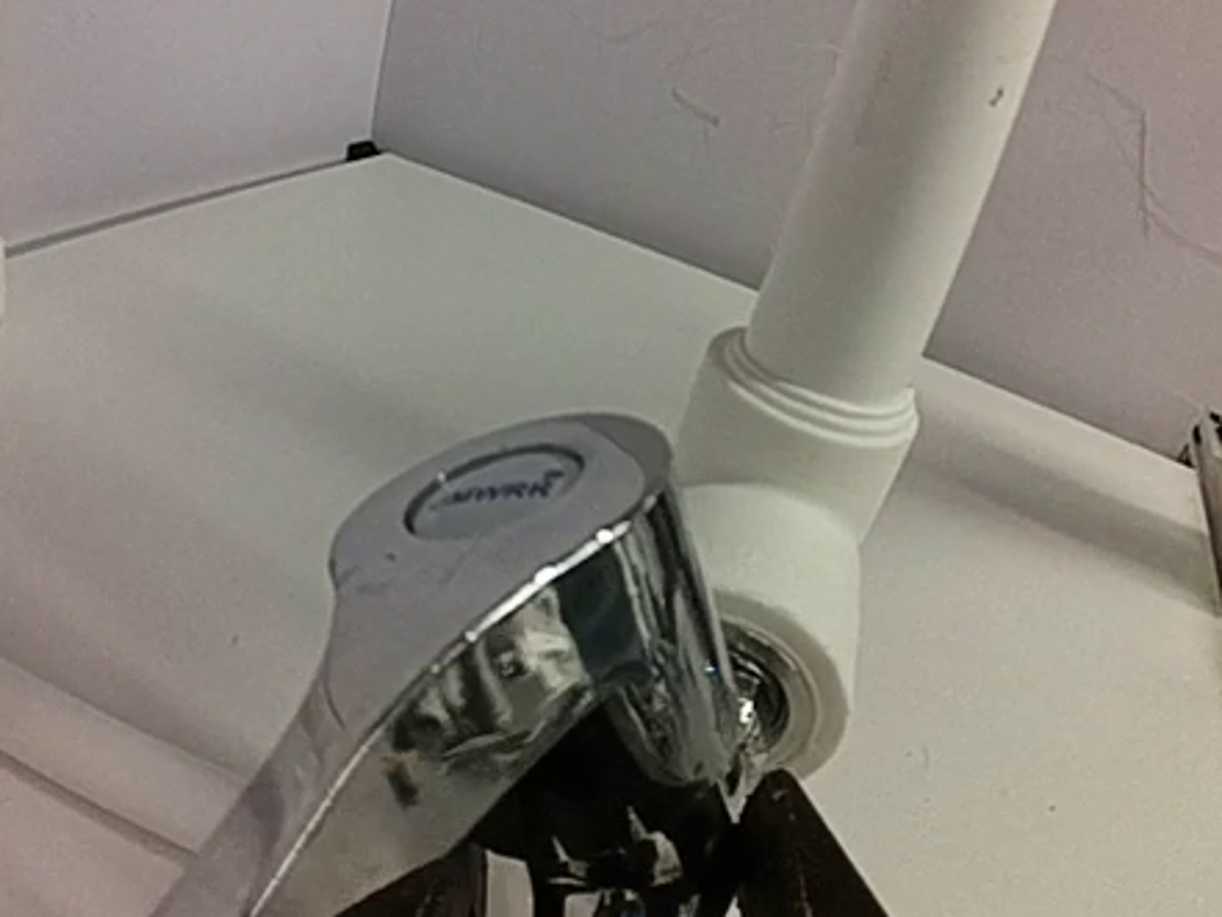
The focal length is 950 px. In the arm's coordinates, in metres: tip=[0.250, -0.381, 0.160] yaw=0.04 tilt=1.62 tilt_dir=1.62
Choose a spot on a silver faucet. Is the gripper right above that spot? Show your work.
Silver faucet: pixel (525, 619)
Spot straight below the gripper: (624, 804)
Error right in the picture ≈ -0.016 m
Error up in the picture ≈ -0.015 m (measured in the arm's xy plane; from this camera angle, the point appears above the landing spot)
Picture right, in the arm's axes = (cos(yaw), sin(yaw)) = (cos(0.04), sin(0.04)) = (0.999, 0.040)
Picture up, in the arm's axes = (-sin(yaw), cos(yaw)) = (-0.040, 0.999)
Move = error right × picture right + error up × picture up = -0.016 × (0.999, 0.040) + (-0.015) × (-0.040, 0.999) = (-0.015, -0.016) m
Goal = tip + move = (0.250, -0.381) + (-0.015, -0.016) = (0.235, -0.397) m
Length of the move = √((-0.015)² + (-0.016)²) = 0.022 m
Lined up (within 0.02 m)? 0.022 ≥ 0.02, so no
